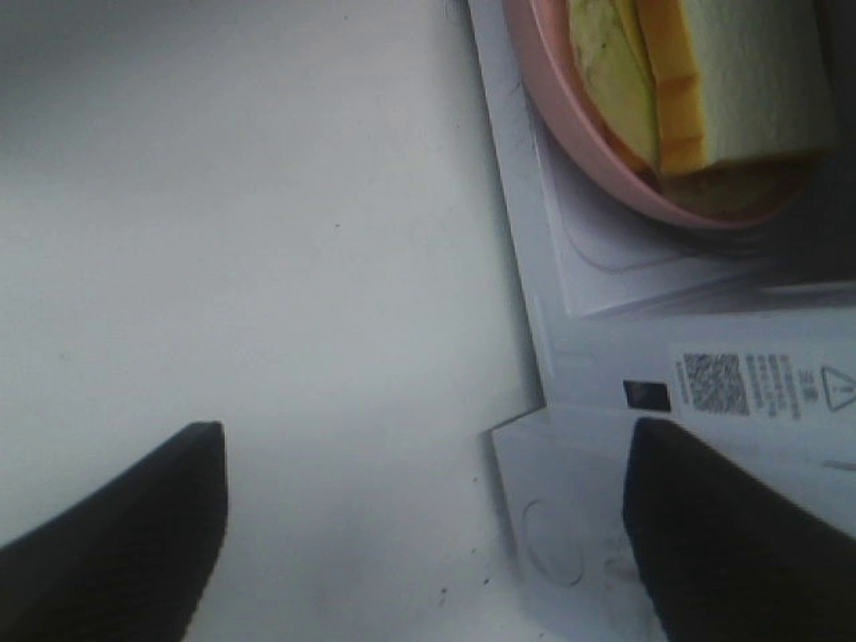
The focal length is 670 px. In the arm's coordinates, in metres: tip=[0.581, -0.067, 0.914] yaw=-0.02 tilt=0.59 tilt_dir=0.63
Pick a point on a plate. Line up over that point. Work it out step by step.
Plate: pixel (589, 147)
Where the gripper would land: (217, 363)
Offset right in the image ≈ 0.131 m
Offset up in the image ≈ 0.089 m
Image right, in the arm's axes = (cos(yaw), sin(yaw)) = (cos(-0.02), sin(-0.02)) = (1.000, -0.020)
Image up, in the arm's axes = (-sin(yaw), cos(yaw)) = (0.020, 1.000)
Move = offset right · image right + offset up · image up = 0.131 · (1.000, -0.020) + 0.089 · (0.020, 1.000) = (0.133, 0.086) m
New position = tip + move = (0.581, -0.067) + (0.133, 0.086) = (0.714, 0.019) m
Distance to move = √(0.133² + 0.086²) = 0.158 m
Lined up already (within 0.02 m)? 0.158 ≥ 0.02, so no
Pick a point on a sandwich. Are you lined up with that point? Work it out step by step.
Sandwich: pixel (722, 80)
Where the gripper would land: (217, 363)
Offset right in the image ≈ 0.185 m
Offset up in the image ≈ 0.118 m
Image right, in the arm's axes = (cos(yaw), sin(yaw)) = (cos(-0.02), sin(-0.02)) = (1.000, -0.020)
Image up, in the arm's axes = (-sin(yaw), cos(yaw)) = (0.020, 1.000)
Move = offset right · image right + offset up · image up = 0.185 · (1.000, -0.020) + 0.118 · (0.020, 1.000) = (0.187, 0.114) m
New position = tip + move = (0.581, -0.067) + (0.187, 0.114) = (0.768, 0.047) m
Distance to move = √(0.187² + 0.114²) = 0.219 m
Lined up (within 0.02 m)? 0.219 ≥ 0.02, so no
